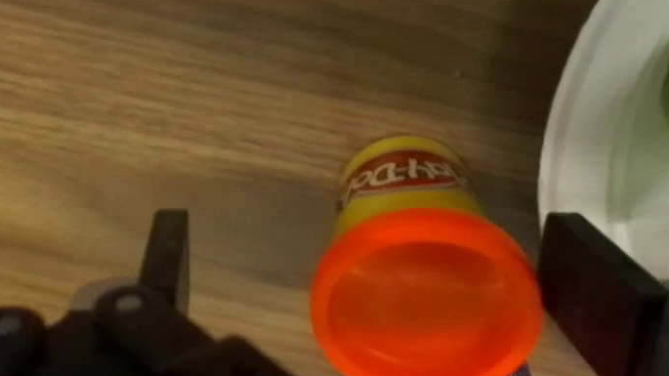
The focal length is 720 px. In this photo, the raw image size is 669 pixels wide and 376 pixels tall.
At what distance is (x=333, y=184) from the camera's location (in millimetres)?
211

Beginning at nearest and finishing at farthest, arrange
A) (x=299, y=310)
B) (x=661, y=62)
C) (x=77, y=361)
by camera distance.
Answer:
(x=77, y=361), (x=661, y=62), (x=299, y=310)

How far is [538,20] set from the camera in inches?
7.34

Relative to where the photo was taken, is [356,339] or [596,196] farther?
[596,196]

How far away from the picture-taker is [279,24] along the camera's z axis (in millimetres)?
186

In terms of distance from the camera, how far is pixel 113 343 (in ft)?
0.35

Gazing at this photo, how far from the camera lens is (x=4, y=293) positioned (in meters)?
0.23

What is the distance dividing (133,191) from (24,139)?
0.04 m

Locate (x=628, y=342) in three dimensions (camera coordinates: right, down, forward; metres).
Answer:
(0.051, 0.027, 0.137)

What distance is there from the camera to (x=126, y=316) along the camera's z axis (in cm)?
11.1

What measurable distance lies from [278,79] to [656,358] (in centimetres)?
11.9

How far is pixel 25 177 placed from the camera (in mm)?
210

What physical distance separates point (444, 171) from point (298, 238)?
5.5cm

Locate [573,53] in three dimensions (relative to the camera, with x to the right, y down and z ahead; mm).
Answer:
(54, -31, 172)

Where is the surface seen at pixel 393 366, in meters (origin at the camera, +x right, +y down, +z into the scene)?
(0.013, 0.042, 0.175)

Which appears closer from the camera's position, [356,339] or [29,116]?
[356,339]

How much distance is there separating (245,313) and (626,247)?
4.47 inches

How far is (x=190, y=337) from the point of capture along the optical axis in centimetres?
10.5

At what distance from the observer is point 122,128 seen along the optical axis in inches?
7.95

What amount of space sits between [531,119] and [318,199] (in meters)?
0.06

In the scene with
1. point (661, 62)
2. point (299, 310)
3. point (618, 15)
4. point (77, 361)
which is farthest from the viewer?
point (299, 310)

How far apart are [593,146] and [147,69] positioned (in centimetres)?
11.6
